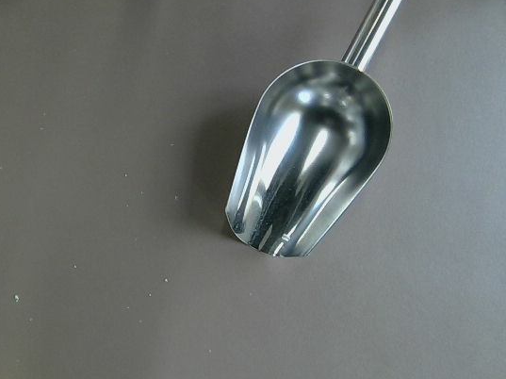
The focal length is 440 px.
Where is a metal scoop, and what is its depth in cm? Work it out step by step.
Position in the image: (318, 134)
Edges: (273, 82), (390, 121)
Apparent size = √((390 − 273)² + (121 − 82)²) = 123 px
Actual size ≈ 8.6 cm
Depth = focal length × actual size ÷ apparent size = 440 × 8.6 ÷ 123 = 30.8 cm
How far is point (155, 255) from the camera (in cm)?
33.3
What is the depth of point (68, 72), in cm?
35.4
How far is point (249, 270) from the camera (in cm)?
33.2
